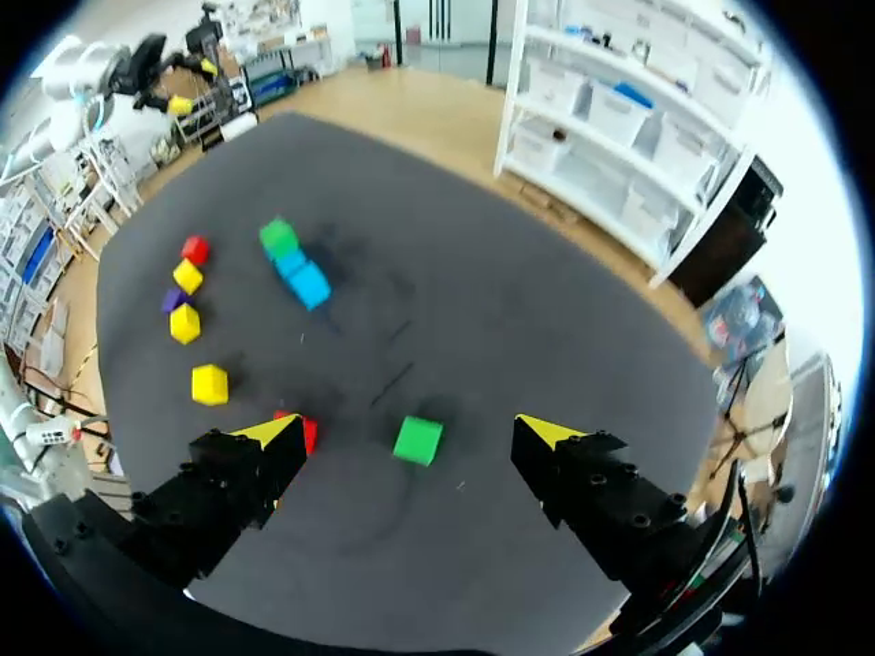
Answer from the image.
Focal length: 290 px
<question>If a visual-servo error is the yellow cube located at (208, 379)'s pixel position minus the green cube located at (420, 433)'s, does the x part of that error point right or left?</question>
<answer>Left</answer>
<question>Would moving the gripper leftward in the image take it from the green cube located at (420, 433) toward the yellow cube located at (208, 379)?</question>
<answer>Yes</answer>
